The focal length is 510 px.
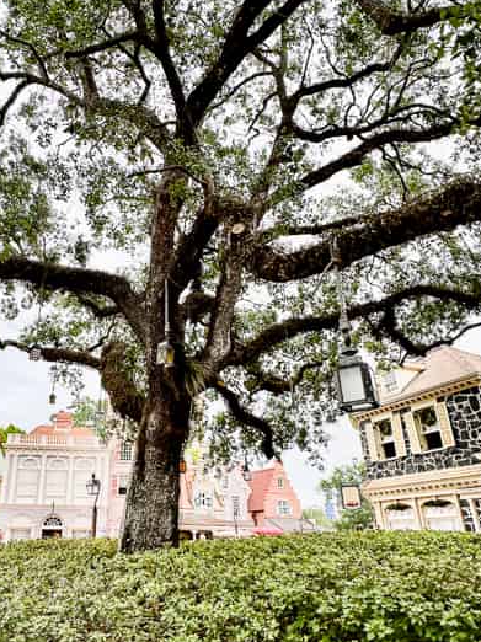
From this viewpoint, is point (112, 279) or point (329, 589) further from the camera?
point (112, 279)

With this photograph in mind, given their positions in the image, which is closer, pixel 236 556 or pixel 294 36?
pixel 236 556

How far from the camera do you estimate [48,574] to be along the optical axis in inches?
184

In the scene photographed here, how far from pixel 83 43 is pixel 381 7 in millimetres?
3816

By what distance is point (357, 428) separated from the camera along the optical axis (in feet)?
64.0

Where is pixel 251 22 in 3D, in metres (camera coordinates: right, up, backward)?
(0.08, 3.90, -6.81)

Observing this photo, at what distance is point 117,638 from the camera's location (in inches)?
130

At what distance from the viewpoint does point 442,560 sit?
173 inches

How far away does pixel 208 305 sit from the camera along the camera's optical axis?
28.7 feet

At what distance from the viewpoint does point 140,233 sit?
30.4 ft

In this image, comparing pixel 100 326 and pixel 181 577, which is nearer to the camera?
pixel 181 577

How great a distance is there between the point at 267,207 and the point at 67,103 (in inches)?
153

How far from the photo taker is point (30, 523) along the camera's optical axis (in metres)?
24.7

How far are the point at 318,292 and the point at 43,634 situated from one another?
711 cm

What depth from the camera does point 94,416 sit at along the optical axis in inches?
465

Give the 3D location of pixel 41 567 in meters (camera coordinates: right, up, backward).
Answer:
(-2.18, -2.68, -5.15)

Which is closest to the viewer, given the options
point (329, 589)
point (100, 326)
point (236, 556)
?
point (329, 589)

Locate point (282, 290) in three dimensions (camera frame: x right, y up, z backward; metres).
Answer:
(0.69, 0.56, -9.83)

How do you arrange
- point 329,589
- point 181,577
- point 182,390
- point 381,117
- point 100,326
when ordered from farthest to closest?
point 100,326 → point 381,117 → point 182,390 → point 181,577 → point 329,589

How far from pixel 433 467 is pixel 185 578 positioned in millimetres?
13818

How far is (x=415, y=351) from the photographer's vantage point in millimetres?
9401

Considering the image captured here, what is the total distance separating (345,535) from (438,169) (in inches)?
225

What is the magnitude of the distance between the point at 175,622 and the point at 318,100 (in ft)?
25.2
